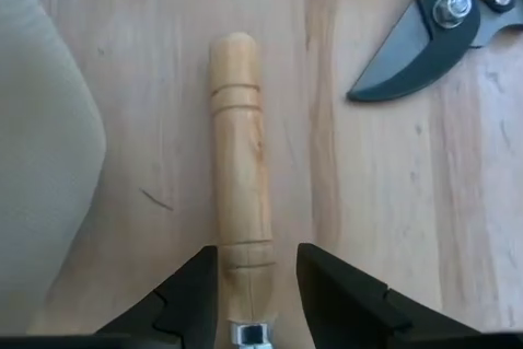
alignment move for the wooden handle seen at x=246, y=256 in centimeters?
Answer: left: 0.3 cm / up: 0.2 cm
